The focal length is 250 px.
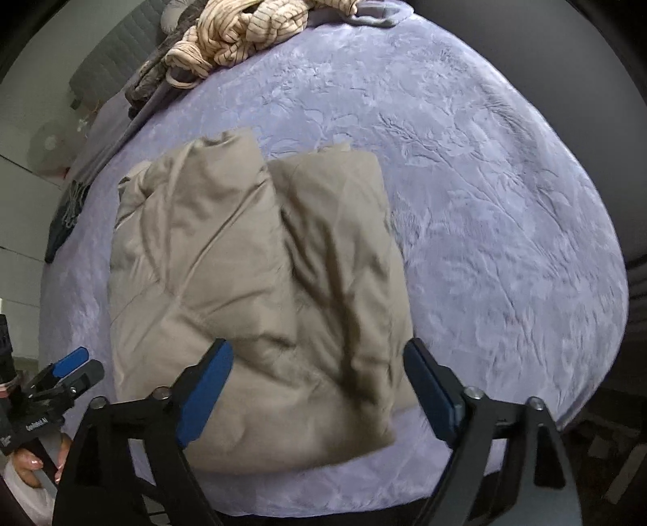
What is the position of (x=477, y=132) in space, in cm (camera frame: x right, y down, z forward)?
(19.0, -17.5, 22.2)

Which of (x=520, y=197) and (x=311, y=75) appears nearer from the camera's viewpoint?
(x=520, y=197)

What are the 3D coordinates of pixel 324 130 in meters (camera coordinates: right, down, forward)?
(0.006, -0.191, 0.288)

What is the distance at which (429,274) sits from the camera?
0.208m

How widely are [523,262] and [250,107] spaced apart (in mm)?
451

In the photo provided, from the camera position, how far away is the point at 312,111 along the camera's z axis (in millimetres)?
305

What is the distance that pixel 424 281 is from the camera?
0.682 ft

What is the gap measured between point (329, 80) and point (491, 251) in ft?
1.139

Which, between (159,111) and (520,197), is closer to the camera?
(520,197)

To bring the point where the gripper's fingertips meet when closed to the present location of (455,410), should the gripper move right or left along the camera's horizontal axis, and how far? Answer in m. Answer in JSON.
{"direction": "right", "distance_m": 0.041}

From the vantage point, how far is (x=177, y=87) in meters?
0.466

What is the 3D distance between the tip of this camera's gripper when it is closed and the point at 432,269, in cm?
13.4

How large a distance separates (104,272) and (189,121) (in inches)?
14.41

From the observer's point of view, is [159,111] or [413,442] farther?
[159,111]

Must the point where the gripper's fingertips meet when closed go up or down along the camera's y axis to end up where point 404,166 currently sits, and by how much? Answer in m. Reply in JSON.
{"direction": "up", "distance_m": 0.157}

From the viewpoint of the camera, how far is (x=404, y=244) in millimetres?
222

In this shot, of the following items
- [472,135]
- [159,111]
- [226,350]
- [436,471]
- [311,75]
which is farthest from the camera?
[159,111]

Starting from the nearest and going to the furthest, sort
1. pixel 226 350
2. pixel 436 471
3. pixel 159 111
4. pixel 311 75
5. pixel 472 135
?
1. pixel 226 350
2. pixel 436 471
3. pixel 472 135
4. pixel 311 75
5. pixel 159 111

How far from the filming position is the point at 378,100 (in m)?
0.275

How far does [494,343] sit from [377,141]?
24.8 centimetres

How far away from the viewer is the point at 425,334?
0.196m

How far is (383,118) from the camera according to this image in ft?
0.873

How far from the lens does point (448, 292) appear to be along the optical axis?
0.199 metres

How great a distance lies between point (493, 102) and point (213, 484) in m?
0.612

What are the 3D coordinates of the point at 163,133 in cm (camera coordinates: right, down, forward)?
(-37.0, -34.3, 44.0)

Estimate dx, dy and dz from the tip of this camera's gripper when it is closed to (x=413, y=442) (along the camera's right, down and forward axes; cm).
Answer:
(8.0, 10.5, 4.6)

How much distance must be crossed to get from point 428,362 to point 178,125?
612 mm
